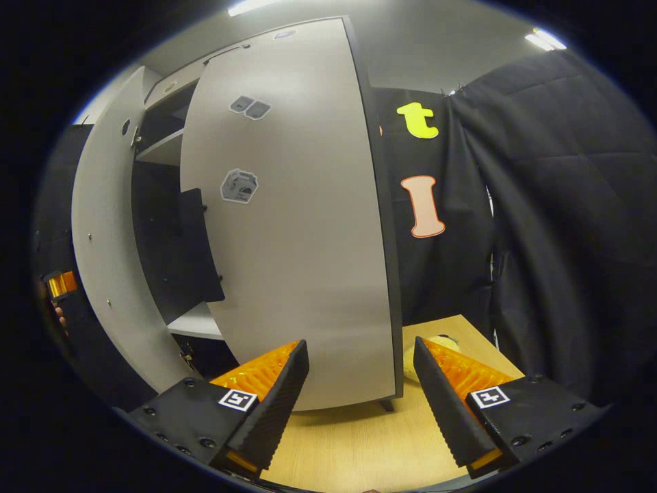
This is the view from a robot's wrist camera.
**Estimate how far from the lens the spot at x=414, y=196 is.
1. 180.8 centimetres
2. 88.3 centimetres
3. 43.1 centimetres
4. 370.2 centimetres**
2

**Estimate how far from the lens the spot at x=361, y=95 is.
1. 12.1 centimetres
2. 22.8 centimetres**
2

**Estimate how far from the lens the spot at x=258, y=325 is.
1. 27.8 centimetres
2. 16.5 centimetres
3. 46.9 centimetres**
1

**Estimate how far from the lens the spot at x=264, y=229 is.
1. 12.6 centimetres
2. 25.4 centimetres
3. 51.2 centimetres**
2

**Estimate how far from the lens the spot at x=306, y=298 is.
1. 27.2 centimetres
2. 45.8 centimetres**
1

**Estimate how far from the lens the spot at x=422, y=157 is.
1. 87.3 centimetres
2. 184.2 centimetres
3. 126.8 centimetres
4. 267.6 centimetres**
1

